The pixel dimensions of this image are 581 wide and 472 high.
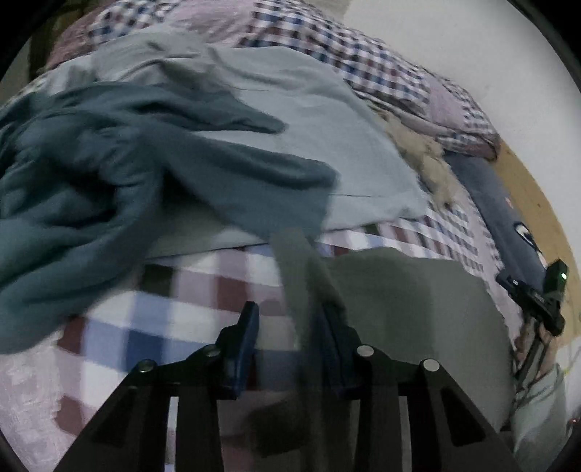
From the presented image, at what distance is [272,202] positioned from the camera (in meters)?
0.172

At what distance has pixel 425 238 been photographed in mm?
273

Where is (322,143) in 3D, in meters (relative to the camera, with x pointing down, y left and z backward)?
(-0.147, -0.050, -0.274)

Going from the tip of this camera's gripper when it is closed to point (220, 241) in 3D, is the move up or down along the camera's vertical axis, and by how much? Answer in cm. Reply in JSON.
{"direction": "up", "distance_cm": 4.2}

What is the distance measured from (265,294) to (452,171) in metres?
1.104

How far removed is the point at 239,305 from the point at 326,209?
123 millimetres

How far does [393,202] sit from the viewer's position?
0.258 metres

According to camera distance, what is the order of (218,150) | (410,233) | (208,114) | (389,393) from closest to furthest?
(389,393), (218,150), (208,114), (410,233)

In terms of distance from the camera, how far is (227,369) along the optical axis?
0.234 feet

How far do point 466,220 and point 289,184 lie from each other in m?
0.570

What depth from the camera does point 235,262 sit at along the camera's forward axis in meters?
0.150

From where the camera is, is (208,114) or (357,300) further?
(208,114)

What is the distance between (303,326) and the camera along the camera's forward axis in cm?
13.2

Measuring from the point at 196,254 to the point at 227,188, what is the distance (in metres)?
0.050

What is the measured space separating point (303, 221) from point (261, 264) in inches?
1.97

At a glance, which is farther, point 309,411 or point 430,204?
point 430,204

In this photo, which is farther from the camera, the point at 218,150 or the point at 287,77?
the point at 287,77

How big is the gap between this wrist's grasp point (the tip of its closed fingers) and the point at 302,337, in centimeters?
2.0

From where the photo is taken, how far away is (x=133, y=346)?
8.6 cm

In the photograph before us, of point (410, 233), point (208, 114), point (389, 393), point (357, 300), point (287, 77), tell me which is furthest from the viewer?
point (287, 77)

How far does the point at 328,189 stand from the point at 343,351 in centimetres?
17.3

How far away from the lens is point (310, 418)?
99 millimetres

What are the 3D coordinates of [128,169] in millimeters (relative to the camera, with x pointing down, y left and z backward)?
(-42, 80, -87)

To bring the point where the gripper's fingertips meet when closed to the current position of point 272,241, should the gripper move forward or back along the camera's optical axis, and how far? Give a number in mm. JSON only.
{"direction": "forward", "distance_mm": 34}

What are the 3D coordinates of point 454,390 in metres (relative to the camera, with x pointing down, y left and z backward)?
(0.047, -0.057, -0.049)

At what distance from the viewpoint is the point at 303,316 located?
135mm

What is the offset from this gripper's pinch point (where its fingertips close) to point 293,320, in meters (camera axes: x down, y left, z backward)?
(0.008, -0.005, -0.006)
